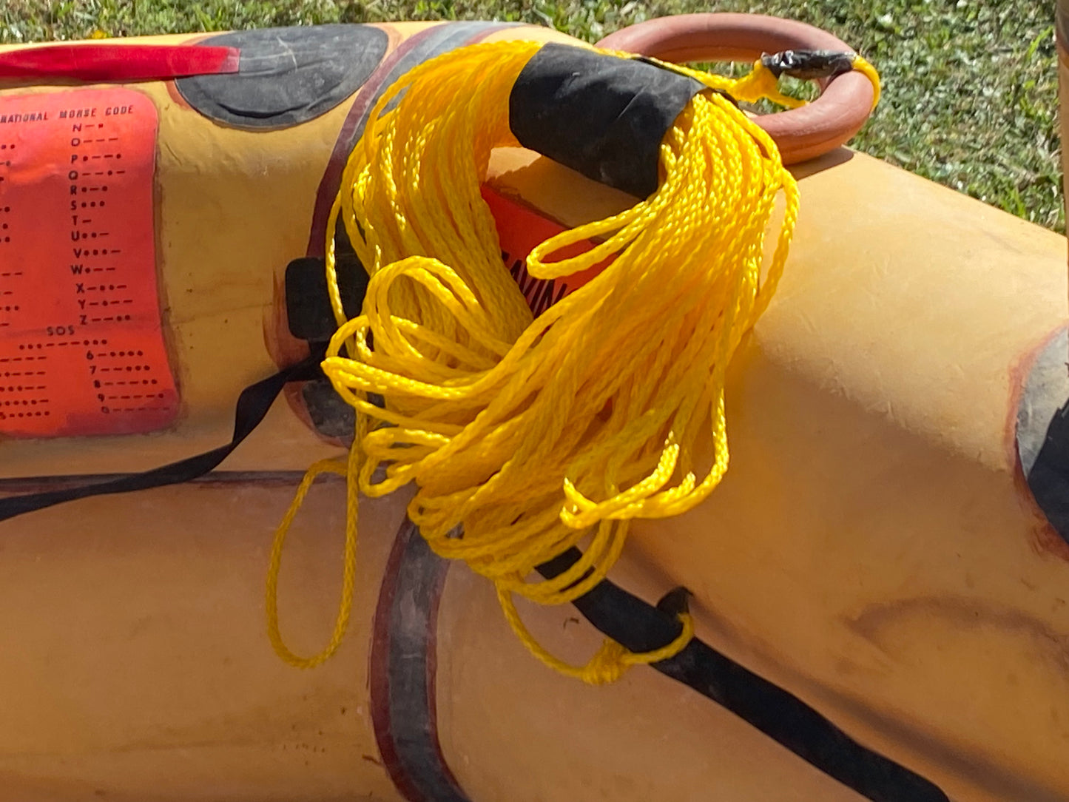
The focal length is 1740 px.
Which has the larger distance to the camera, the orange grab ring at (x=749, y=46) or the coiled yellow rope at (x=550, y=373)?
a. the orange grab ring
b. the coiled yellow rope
a. the orange grab ring
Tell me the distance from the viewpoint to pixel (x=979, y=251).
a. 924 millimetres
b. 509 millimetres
a. 924 millimetres
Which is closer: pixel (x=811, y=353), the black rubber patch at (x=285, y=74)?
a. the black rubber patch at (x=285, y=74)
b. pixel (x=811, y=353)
b. pixel (x=811, y=353)
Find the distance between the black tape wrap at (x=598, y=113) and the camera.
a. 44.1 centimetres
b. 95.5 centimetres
b. 95.5 centimetres
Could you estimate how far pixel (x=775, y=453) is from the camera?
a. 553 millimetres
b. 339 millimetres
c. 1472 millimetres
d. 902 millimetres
d. 902 millimetres
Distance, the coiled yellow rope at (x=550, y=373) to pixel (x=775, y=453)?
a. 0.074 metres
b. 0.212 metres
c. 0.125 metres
c. 0.125 metres
